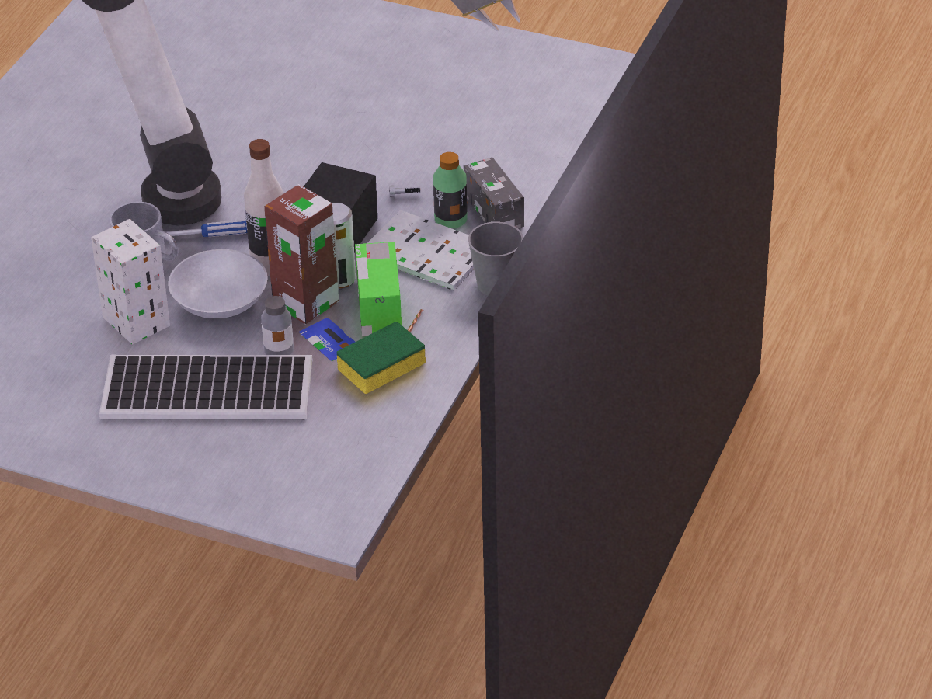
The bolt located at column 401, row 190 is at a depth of 420 centimetres.
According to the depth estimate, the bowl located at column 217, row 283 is 404 centimetres from the camera.
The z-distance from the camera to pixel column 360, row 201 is 407 centimetres.
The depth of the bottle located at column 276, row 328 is 387 centimetres.
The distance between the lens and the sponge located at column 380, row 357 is 386 centimetres.
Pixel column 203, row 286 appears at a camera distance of 404 centimetres.
